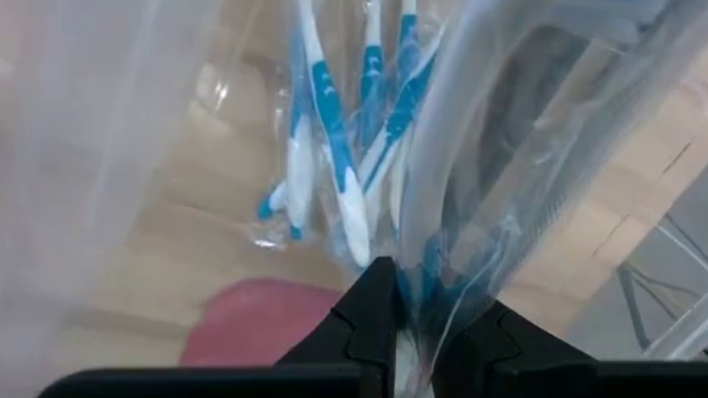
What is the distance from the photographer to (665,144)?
0.279 m

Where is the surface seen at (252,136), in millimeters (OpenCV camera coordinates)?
(-52, -32, 222)

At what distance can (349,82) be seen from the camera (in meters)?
0.209

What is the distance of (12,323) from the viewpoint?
9.93 inches

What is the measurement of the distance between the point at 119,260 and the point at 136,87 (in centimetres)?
10.1

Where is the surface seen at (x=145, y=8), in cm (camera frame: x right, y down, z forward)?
(-8.9, -8.1, 18.6)

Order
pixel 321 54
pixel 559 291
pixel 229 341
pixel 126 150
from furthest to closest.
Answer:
pixel 559 291
pixel 229 341
pixel 126 150
pixel 321 54

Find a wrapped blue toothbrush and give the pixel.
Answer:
(450, 256)

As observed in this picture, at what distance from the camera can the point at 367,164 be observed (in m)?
0.206

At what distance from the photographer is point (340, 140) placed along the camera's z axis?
0.632 feet

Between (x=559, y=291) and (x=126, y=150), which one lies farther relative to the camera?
(x=559, y=291)

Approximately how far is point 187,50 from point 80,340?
0.192 metres

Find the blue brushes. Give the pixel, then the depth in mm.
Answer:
(338, 142), 193 mm

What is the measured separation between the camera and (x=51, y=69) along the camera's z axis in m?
0.192

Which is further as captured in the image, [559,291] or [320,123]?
[559,291]

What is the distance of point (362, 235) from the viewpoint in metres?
0.207

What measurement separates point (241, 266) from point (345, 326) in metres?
0.204

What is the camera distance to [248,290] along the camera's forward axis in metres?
0.269

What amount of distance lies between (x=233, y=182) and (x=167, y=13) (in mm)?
85
